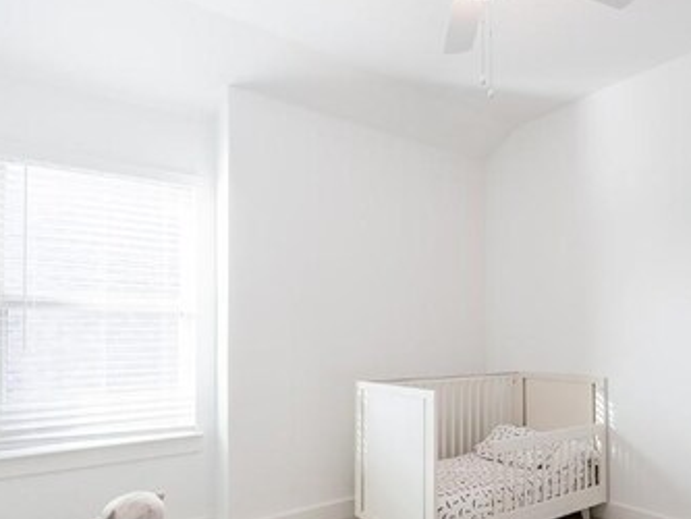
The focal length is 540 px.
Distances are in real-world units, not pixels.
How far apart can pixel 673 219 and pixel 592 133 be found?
76 cm

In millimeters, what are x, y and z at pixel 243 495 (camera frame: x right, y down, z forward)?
(-504, 1225, 2792)

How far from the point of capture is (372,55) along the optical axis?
9.52 feet

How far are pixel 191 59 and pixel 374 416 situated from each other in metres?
1.94

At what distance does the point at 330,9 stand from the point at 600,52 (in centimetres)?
133

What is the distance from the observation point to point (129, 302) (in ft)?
9.86

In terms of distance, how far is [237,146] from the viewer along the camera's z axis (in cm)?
307

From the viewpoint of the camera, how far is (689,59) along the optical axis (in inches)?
102

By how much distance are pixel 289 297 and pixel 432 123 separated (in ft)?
4.68

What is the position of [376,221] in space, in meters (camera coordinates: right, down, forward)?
(0.22, -0.22, 3.42)

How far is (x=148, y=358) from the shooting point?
3.03 metres

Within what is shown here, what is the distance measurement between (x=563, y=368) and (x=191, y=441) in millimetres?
2173

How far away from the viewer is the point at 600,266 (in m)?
2.93

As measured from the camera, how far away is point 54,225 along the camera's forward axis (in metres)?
2.91

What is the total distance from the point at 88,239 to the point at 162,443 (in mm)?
1074

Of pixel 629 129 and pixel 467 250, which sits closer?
pixel 629 129

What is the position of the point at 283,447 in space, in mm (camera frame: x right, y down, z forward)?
(-318, 1033, 2939)

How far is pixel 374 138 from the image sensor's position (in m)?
3.48

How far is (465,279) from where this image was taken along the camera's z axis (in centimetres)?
370

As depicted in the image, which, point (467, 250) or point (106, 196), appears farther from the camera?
point (467, 250)
